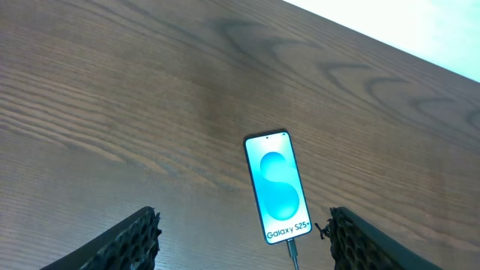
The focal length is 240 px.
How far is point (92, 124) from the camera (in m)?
0.33
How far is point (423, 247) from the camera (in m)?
0.41
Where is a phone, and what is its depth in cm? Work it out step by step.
Position in the image: (280, 199)
Edges: (265, 132), (289, 238)
Size in pixels = √((289 − 265)² + (238 − 132)²) = 109 px
Real size ≈ 16.1 cm
Depth = focal length × real size ÷ size in pixels = 240 × 16.1 ÷ 109 = 35.4 cm
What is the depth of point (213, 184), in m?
0.35
